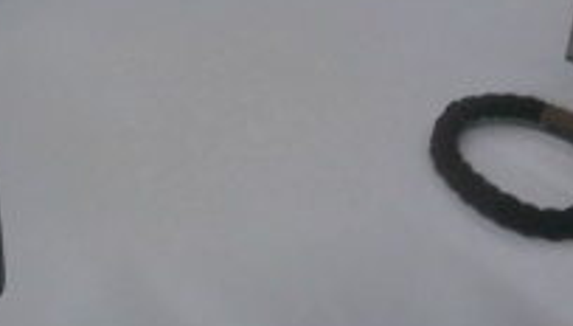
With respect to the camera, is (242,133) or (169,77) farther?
(169,77)

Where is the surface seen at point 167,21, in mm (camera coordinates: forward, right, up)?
(305, -61, 72)

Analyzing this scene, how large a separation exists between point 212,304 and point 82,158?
0.288ft

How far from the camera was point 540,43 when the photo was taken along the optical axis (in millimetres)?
262

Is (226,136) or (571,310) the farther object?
(226,136)

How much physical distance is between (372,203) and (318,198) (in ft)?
0.056

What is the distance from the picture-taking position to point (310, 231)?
19.1cm

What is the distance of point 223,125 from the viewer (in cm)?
23.6

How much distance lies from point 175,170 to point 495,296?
11.2 centimetres

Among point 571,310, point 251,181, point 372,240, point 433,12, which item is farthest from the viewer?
point 433,12

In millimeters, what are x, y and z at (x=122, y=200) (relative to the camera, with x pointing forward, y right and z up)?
(206, -57, -13)

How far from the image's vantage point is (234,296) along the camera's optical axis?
0.571ft

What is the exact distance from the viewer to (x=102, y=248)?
19.1 cm

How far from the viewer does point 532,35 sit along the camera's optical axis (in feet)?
0.880

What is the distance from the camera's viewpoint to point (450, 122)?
0.218 m

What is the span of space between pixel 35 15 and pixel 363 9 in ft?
0.583

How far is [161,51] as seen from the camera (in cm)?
28.2
